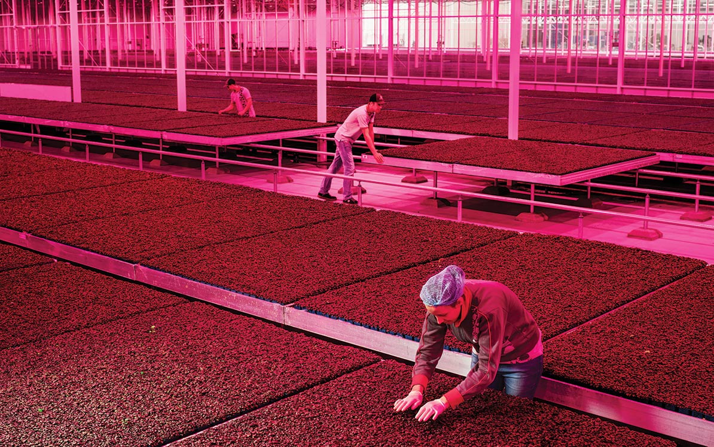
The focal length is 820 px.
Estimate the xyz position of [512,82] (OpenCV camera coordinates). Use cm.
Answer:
(240, -217, 1273)

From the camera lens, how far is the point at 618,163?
35.9 ft

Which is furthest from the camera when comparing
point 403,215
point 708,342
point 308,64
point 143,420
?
point 308,64

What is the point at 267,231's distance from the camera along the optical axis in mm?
8500

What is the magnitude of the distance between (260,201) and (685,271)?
507 cm

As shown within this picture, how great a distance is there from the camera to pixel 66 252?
25.3 feet

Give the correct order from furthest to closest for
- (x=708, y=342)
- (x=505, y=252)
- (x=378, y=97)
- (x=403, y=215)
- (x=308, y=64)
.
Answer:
(x=308, y=64) → (x=378, y=97) → (x=403, y=215) → (x=505, y=252) → (x=708, y=342)

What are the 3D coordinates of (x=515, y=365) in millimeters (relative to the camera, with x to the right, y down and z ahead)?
(828, 745, 4312)

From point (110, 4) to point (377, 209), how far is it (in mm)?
43133

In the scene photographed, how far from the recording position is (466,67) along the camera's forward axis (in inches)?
1389

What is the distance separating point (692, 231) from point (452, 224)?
3.47 meters

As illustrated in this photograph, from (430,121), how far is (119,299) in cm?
1039

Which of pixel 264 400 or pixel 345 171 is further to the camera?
pixel 345 171

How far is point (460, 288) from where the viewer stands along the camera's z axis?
12.1ft

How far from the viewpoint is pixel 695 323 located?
18.5ft

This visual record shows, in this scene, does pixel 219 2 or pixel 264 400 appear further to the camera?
pixel 219 2

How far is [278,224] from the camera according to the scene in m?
8.84

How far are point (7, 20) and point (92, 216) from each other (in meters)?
43.6

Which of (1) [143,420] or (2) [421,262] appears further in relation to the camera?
(2) [421,262]

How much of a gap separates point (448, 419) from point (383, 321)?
5.05 ft

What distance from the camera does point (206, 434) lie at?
4078 millimetres

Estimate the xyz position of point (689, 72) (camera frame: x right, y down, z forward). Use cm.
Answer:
(1158, -527, 2872)

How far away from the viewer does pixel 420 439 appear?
3.93 metres
